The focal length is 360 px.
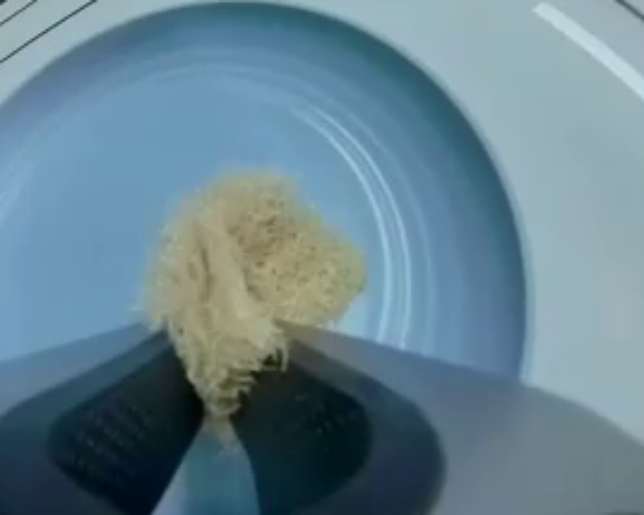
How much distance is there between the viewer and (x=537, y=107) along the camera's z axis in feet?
0.508

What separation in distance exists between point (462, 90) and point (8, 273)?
0.237 m

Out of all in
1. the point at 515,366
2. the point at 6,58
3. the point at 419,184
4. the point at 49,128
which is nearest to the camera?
the point at 515,366

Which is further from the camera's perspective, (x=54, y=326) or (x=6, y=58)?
(x=6, y=58)

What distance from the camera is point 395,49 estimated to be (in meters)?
0.119

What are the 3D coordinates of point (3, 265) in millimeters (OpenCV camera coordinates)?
(-153, 15, 140)

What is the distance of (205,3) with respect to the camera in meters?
0.135

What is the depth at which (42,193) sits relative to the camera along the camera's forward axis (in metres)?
0.151

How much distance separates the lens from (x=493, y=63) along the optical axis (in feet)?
0.531

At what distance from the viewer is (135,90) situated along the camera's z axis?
0.159 metres

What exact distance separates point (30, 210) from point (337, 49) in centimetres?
17.1

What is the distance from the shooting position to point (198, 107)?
157 millimetres

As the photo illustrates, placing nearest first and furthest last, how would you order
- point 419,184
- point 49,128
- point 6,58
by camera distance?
point 419,184
point 49,128
point 6,58

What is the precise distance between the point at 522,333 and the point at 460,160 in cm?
5.5

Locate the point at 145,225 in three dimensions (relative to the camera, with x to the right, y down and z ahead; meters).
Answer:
(-0.077, -0.011, 0.150)

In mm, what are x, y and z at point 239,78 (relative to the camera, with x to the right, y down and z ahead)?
(-37, -84, 154)

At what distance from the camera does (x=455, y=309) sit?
0.407 feet

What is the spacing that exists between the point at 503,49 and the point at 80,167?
0.747 ft

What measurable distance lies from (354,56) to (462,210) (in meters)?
0.070

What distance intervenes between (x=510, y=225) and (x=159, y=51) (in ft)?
0.569

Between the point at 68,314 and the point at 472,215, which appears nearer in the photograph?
the point at 472,215

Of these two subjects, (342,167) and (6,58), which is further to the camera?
(6,58)

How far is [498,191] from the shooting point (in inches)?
4.36
